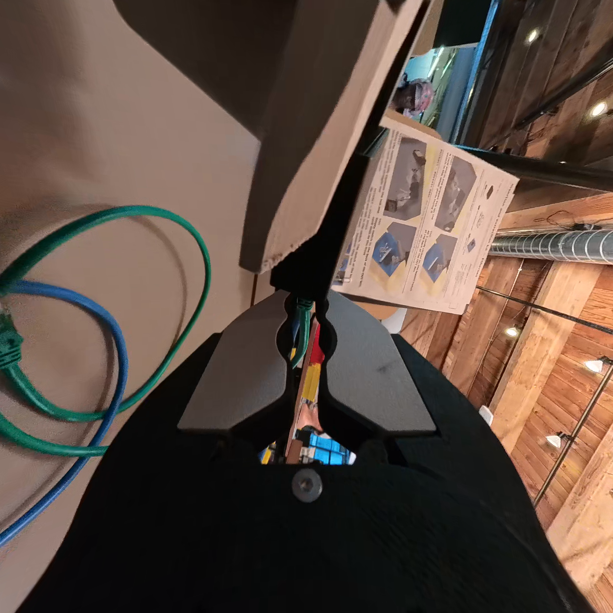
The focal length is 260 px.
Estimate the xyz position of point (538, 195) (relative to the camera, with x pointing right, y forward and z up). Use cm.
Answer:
(276.8, 307.3, 132.2)

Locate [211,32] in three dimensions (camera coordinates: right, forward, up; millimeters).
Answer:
(-19, 51, 54)

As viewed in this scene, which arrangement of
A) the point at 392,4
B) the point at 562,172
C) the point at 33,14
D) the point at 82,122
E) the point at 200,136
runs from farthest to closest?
the point at 562,172
the point at 200,136
the point at 82,122
the point at 33,14
the point at 392,4

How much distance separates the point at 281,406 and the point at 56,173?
0.565ft

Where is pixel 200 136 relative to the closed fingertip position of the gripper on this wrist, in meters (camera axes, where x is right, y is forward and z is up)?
(-0.100, 0.100, 0.153)

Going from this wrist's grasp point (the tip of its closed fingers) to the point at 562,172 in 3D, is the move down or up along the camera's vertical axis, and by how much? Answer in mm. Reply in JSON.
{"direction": "up", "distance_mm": 359}

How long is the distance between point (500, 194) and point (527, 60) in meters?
6.933

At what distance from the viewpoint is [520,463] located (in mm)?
3091

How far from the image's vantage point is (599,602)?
2.079 metres

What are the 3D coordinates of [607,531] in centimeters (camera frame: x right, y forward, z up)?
(233.2, 199.3, -174.6)

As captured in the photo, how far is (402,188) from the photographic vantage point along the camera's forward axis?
1.455 feet

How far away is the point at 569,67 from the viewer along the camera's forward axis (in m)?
3.776

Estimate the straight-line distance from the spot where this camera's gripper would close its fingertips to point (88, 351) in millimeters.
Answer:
160

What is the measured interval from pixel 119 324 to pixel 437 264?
0.537 m

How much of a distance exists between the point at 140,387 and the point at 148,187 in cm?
17.6

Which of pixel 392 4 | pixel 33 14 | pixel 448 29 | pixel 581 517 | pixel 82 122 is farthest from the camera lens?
pixel 581 517

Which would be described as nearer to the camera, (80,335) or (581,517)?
(80,335)

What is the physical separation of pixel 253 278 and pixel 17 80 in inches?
14.82

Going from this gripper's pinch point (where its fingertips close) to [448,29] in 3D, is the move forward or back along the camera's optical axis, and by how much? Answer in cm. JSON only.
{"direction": "forward", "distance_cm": 121.7}

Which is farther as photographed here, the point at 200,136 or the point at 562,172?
the point at 562,172

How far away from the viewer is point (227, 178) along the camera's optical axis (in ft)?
1.016

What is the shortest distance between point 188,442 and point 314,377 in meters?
1.996

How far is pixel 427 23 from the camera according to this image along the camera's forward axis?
1.383 meters

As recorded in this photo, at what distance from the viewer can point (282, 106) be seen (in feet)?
0.157

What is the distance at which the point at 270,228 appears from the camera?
60 millimetres

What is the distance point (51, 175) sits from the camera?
0.134 meters

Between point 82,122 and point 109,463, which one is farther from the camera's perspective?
point 82,122
